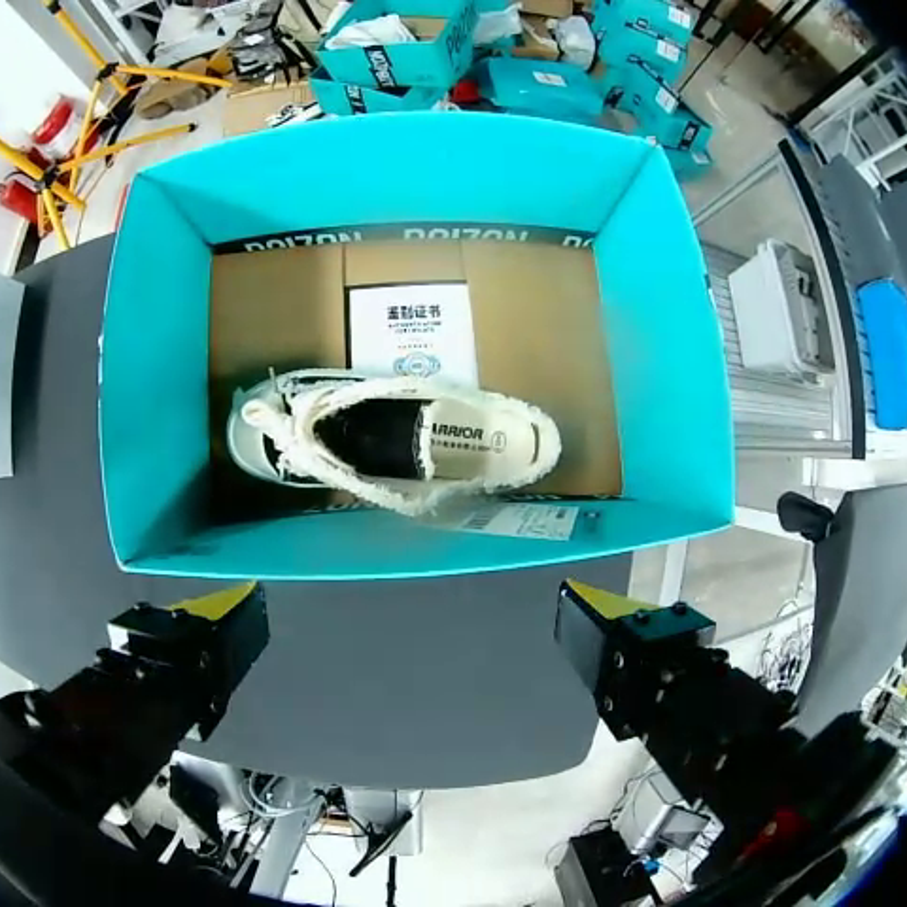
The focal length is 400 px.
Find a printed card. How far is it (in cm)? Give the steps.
Location: (397, 325)
Edges: (348, 332), (473, 332)
Size in pixels = 473 - 348 = 125 px
Actual size ≈ 11.2 cm
Distance = focal length · actual size / size in pixels = 400 · 11.2 / 125 = 35.8 cm
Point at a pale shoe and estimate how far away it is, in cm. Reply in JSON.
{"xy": [393, 437], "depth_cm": 28.3}
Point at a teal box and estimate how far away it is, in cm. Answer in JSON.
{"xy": [150, 380], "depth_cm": 24.3}
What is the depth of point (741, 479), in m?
1.019
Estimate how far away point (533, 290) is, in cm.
34.1
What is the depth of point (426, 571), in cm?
19.0
